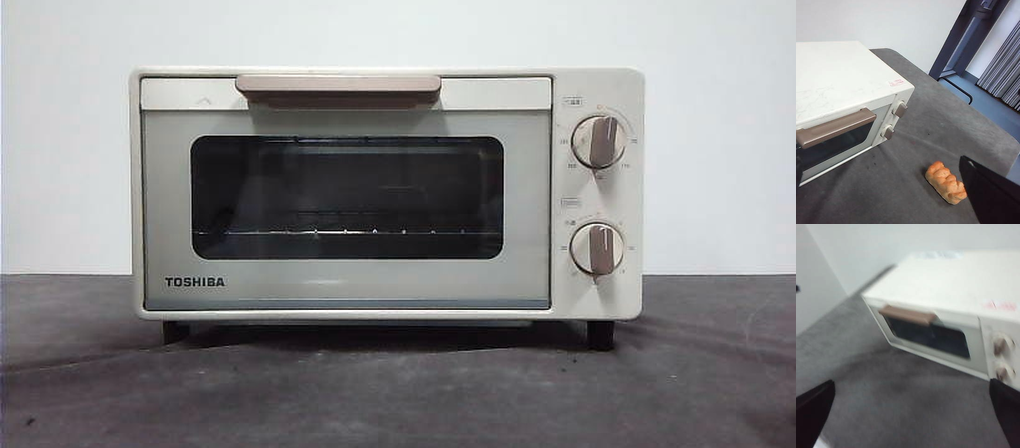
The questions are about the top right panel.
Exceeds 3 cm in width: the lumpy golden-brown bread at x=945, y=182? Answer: Yes.
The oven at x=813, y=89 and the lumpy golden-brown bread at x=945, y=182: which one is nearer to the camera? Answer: oven
